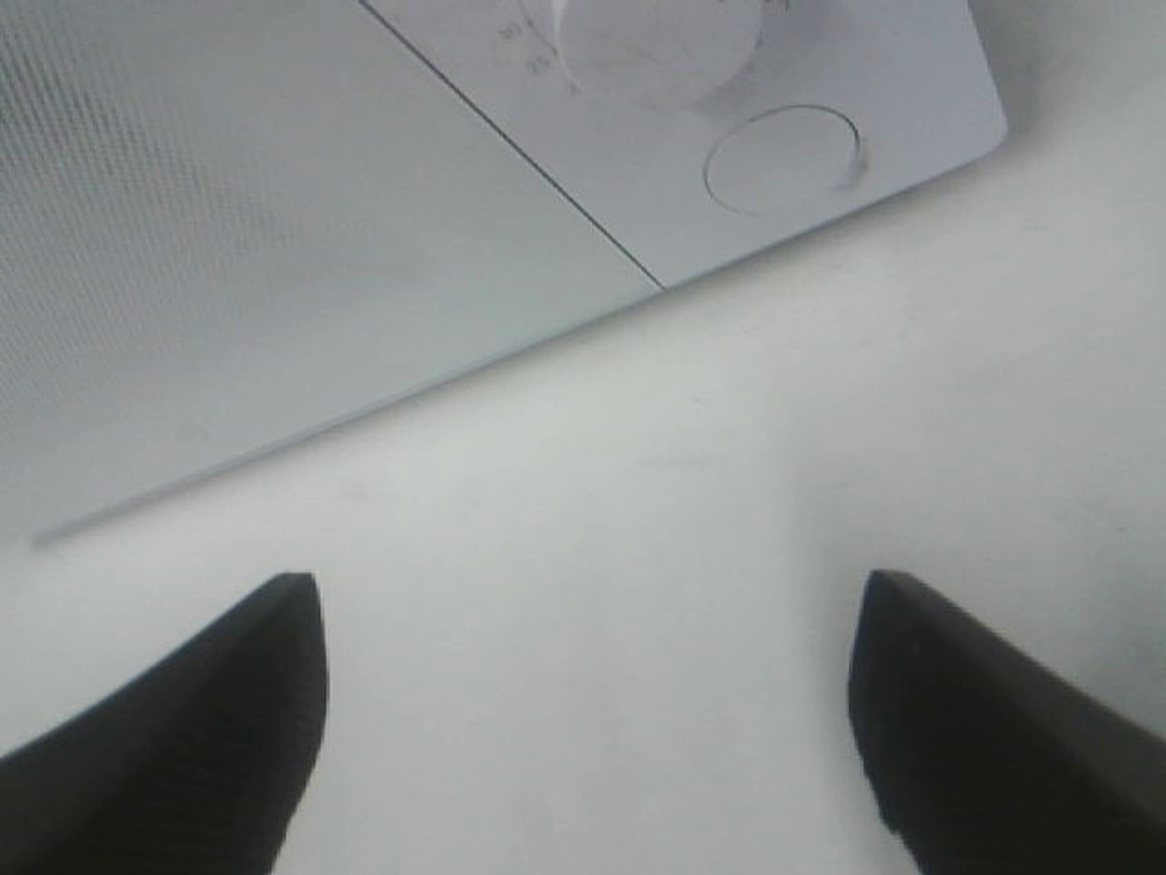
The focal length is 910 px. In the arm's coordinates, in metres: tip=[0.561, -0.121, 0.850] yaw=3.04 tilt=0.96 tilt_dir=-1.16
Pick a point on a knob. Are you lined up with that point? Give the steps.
Knob: pixel (656, 48)
Going straight down, the gripper lands at: (857, 715)
Error right in the image ≈ 0.013 m, ignoring height (the point only appears left of the landing spot because of the viewpoint)
Error up in the image ≈ 0.101 m
Image right, in the arm's axes = (cos(yaw), sin(yaw)) = (cos(3.04), sin(3.04)) = (-0.995, 0.101)
Image up, in the arm's axes = (-sin(yaw), cos(yaw)) = (-0.101, -0.995)
Move = error right × image right + error up × image up = 0.013 × (-0.995, 0.101) + 0.101 × (-0.101, -0.995) = (-0.023, -0.099) m
Goal = tip + move = (0.561, -0.121) + (-0.023, -0.099) = (0.538, -0.220) m
Length of the move = √((-0.023)² + (-0.099)²) = 0.102 m
Lined up (within 0.02 m)? 0.102 ≥ 0.02, so no
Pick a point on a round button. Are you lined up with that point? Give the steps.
Round button: pixel (780, 161)
Going straight down, the gripper lands at: (857, 715)
Error right in the image ≈ 0.013 m, ignoring height (the point only appears left of the landing spot because of the viewpoint)
Error up in the image ≈ 0.116 m
Image right, in the arm's axes = (cos(yaw), sin(yaw)) = (cos(3.04), sin(3.04)) = (-0.995, 0.101)
Image up, in the arm's axes = (-sin(yaw), cos(yaw)) = (-0.101, -0.995)
Move = error right × image right + error up × image up = 0.013 × (-0.995, 0.101) + 0.116 × (-0.101, -0.995) = (-0.025, -0.114) m
Goal = tip + move = (0.561, -0.121) + (-0.025, -0.114) = (0.536, -0.235) m
Length of the move = √((-0.025)² + (-0.114)²) = 0.117 m
Lined up (within 0.02 m)? 0.117 ≥ 0.02, so no
